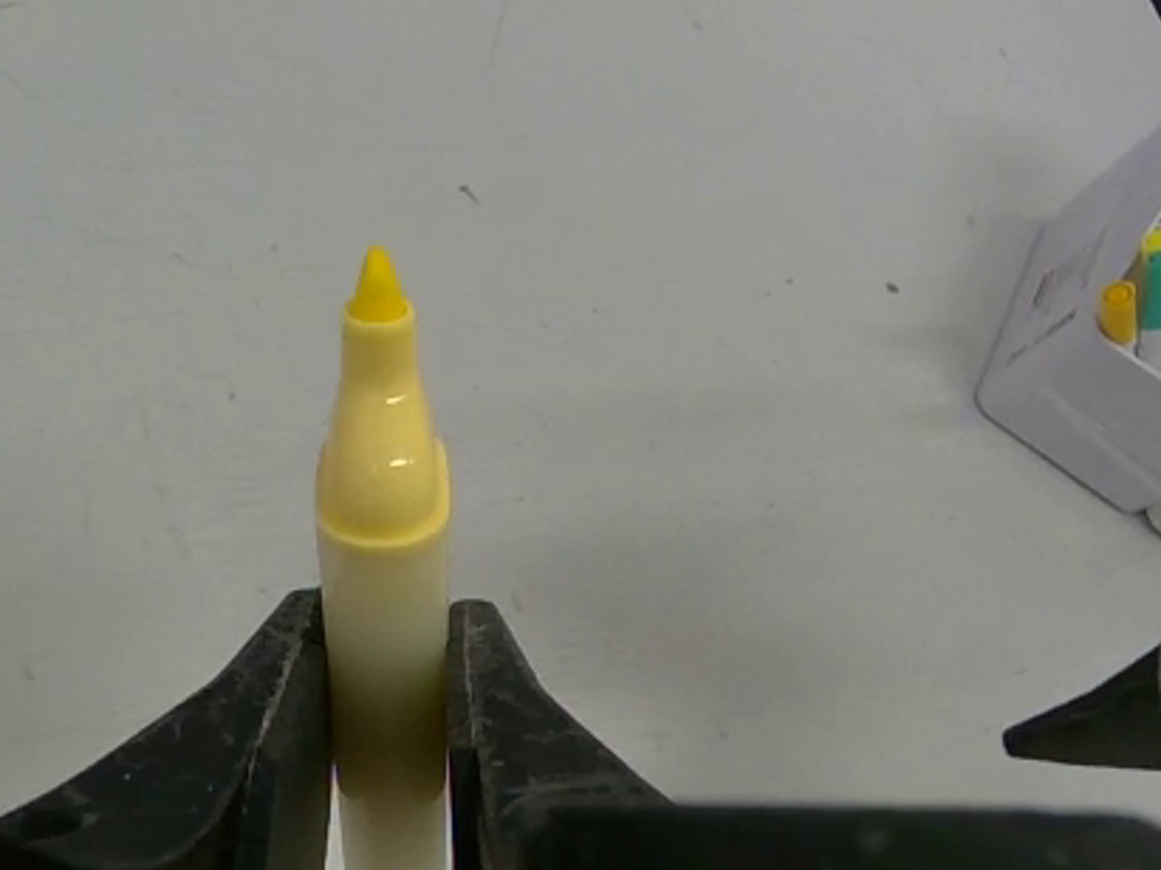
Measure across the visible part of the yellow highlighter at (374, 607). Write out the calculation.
Physical size ≈ 1.4 cm
Edges: (323, 607), (447, 607)
Size in the image = 447 − 323 = 124 px
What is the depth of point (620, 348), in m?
0.456
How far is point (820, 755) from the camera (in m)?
0.412
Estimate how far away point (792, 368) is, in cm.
47.9
